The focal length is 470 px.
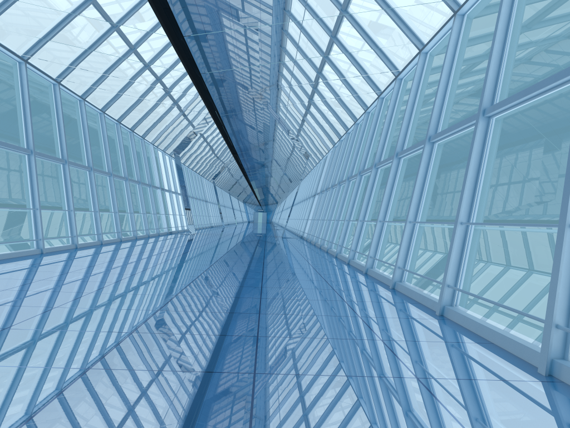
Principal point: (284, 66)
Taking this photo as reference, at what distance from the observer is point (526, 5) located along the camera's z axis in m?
43.0

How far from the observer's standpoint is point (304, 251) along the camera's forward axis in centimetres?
1455

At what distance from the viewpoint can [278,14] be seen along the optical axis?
7.11m

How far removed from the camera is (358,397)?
2.58 m

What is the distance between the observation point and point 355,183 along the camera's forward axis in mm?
13178

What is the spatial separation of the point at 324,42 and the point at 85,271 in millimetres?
5532

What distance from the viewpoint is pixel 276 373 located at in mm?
2929

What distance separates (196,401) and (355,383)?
962mm

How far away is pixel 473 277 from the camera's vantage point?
1060 inches

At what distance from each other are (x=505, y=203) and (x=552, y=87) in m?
30.5

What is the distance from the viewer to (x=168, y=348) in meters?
3.38

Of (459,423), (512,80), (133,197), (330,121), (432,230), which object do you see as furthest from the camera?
(512,80)

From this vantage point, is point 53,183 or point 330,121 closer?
point 330,121

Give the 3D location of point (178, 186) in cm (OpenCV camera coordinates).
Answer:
(-564, 635, 2507)

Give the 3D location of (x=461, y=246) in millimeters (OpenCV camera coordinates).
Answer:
(1950, 1980, 5216)

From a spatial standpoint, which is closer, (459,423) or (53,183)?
(459,423)

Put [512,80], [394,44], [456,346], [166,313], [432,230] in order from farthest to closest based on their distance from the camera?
[512,80]
[432,230]
[394,44]
[166,313]
[456,346]

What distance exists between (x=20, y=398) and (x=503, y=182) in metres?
33.9

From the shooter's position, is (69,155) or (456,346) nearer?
(456,346)

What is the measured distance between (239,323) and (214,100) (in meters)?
7.30

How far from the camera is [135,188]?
111 feet

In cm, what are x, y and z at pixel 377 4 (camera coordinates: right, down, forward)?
(144, -97, 736)

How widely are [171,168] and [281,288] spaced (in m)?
20.0
